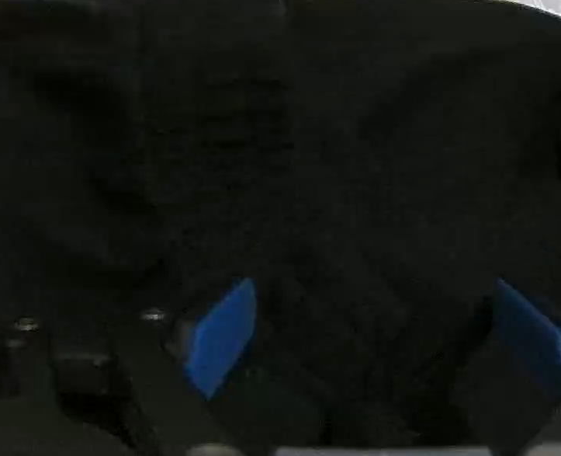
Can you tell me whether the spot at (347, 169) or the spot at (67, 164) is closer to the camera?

The spot at (67, 164).

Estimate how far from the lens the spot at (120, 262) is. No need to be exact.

16 centimetres.

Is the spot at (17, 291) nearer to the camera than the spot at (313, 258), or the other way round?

The spot at (17, 291).

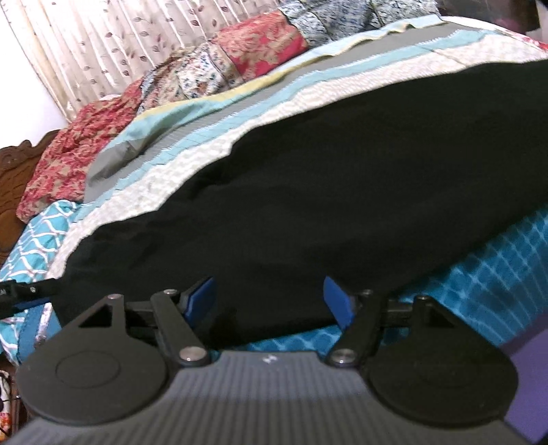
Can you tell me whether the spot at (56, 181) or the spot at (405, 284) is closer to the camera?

The spot at (405, 284).

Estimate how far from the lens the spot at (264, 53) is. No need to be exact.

62 centimetres.

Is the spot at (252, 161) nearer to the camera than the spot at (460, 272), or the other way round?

The spot at (460, 272).

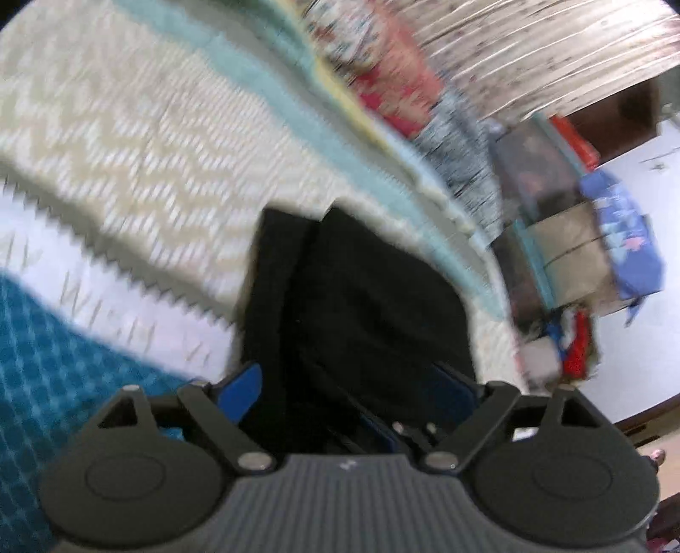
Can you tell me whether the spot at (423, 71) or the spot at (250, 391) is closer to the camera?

The spot at (250, 391).

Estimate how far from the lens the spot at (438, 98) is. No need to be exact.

67 centimetres.

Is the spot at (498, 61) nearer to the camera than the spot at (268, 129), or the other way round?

The spot at (268, 129).

